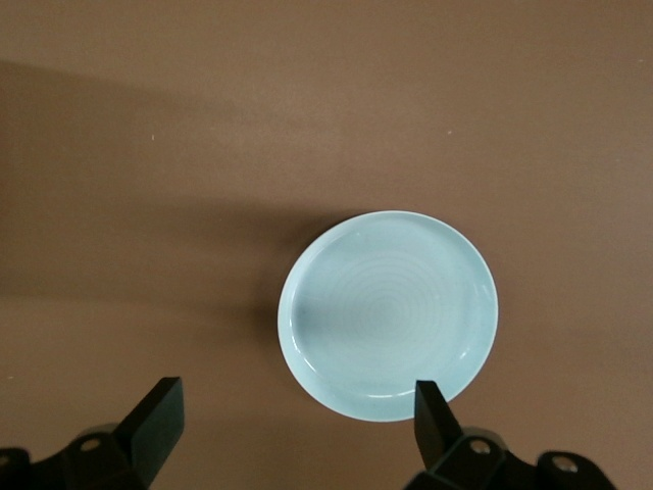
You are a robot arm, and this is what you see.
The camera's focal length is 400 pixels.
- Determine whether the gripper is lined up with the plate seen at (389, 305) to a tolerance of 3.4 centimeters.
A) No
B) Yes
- A) No
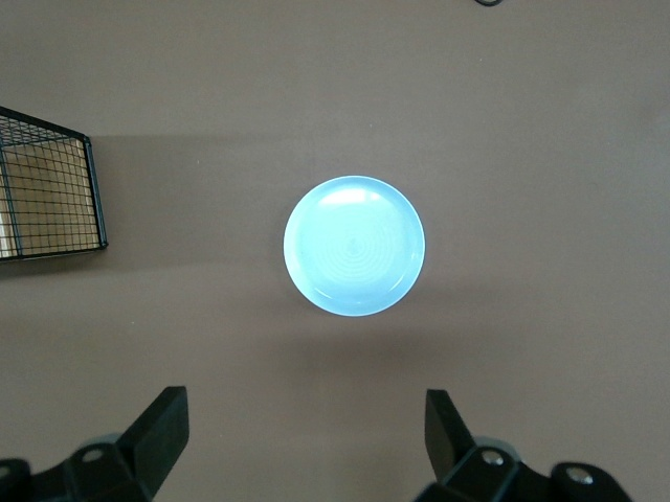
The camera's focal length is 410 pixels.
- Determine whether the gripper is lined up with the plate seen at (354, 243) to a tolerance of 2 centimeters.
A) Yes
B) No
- B) No
